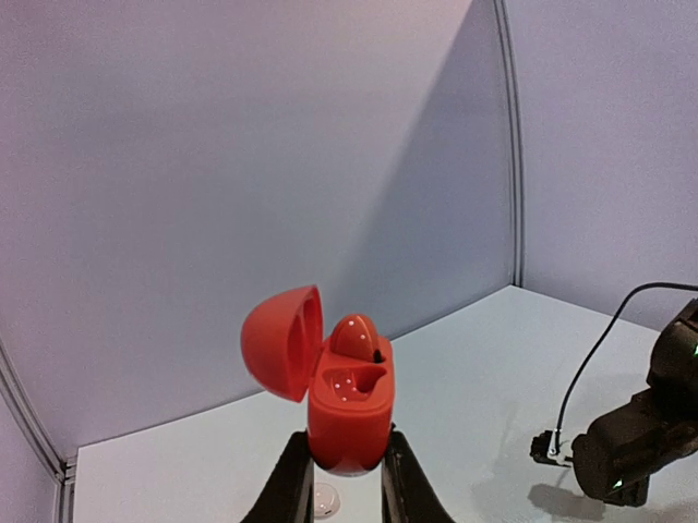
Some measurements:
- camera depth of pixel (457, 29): 741 mm.
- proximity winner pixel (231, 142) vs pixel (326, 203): Pixel (231, 142).
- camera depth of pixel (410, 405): 572 mm.
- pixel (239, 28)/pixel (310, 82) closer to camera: Pixel (239, 28).
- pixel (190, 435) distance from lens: 536 mm.
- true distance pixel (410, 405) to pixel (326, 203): 378 mm.
